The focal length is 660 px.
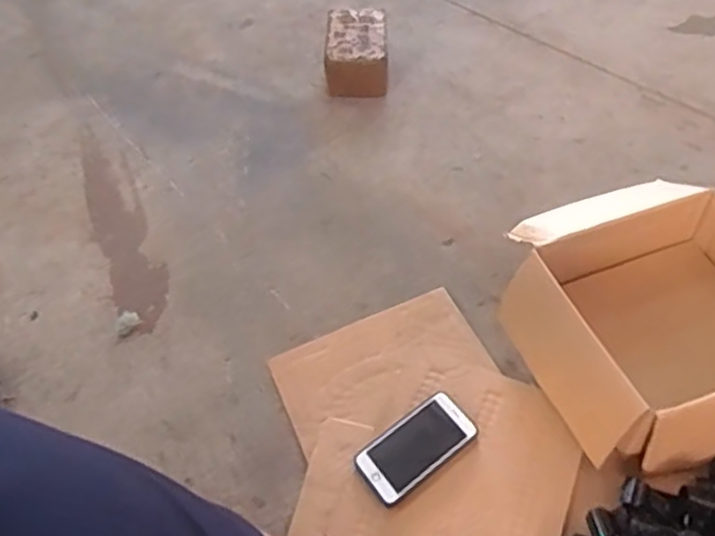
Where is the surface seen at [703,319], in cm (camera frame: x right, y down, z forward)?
(51.2, 7.4, 97.8)

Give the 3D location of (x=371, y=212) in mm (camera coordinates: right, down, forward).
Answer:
(25, -102, 1177)

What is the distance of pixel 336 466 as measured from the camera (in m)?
0.898

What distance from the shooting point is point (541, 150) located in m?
1.226

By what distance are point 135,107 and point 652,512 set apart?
3.911 ft

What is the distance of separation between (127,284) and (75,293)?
8.9 cm

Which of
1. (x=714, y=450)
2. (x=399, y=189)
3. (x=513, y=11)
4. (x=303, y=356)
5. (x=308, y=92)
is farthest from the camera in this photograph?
(x=513, y=11)

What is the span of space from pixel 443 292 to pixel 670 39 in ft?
2.968

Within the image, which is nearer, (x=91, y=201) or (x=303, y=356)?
(x=303, y=356)

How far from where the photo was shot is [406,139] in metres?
1.281

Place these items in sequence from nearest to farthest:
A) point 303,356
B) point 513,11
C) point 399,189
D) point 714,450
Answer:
point 714,450 → point 303,356 → point 399,189 → point 513,11

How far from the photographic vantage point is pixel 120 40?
5.041ft

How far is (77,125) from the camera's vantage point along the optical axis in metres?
1.382

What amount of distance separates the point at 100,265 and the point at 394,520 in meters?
0.656

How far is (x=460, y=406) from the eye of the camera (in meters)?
0.931

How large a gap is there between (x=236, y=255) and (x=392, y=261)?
267mm

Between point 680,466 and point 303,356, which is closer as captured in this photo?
point 680,466

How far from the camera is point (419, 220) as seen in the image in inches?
45.50

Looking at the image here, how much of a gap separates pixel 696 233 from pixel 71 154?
1.164m

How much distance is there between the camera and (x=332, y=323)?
3.404 feet

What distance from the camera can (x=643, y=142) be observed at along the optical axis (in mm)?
1239

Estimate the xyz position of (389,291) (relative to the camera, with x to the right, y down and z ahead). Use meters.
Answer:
(0.051, 0.034, 1.064)
